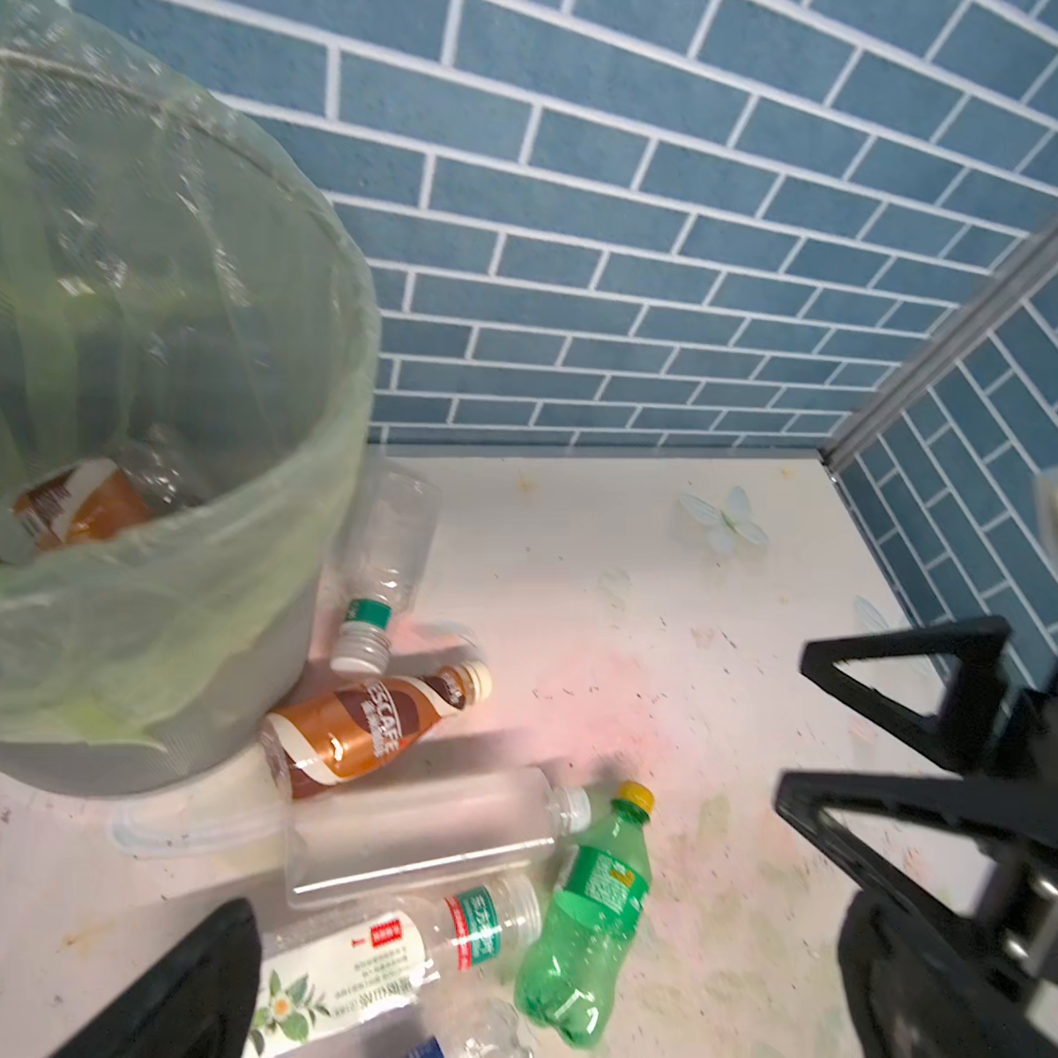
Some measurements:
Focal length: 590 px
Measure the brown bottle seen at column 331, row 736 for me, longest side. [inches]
6.2 inches
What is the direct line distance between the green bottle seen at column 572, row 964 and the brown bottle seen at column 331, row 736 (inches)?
8.1 inches
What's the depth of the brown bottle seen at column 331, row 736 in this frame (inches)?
15.0 inches
